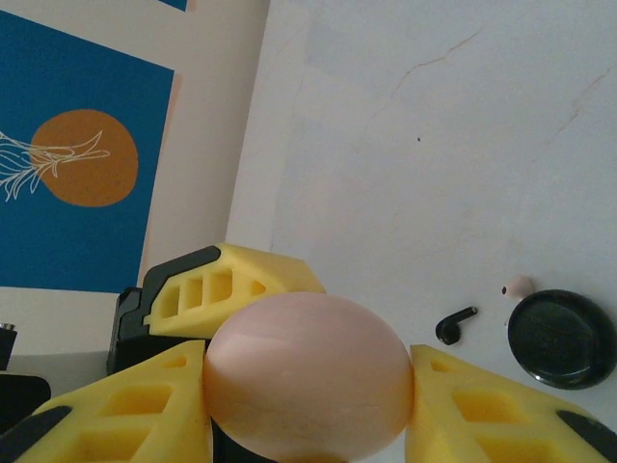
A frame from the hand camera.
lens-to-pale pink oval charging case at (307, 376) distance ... 7.6 cm
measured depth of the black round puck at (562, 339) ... 18.4 cm
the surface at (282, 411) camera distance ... 7.6 cm
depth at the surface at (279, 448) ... 7.9 cm
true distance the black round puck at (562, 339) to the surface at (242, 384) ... 17.7 cm
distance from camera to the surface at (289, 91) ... 54.9 cm
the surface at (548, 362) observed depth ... 18.8 cm
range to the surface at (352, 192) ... 38.2 cm
